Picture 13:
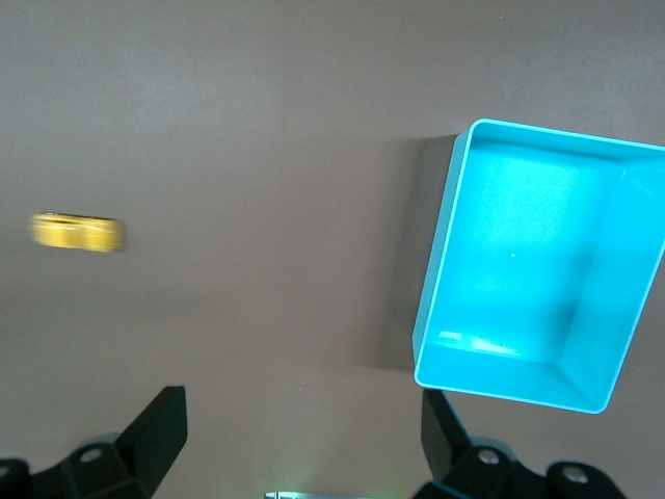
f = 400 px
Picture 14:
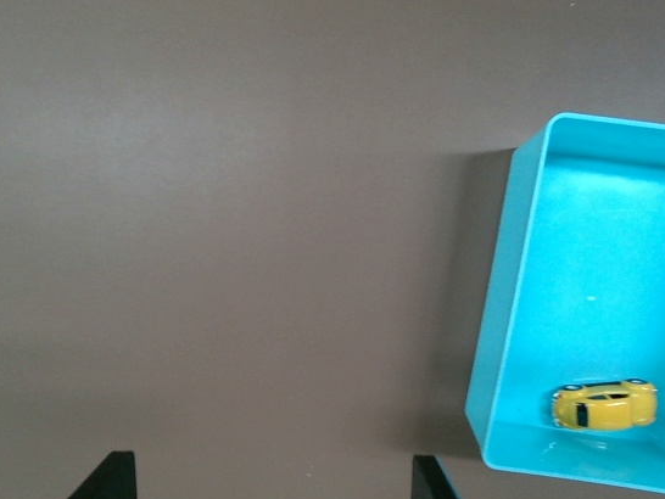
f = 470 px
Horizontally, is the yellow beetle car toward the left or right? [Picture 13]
left
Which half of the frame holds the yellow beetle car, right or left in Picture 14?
right
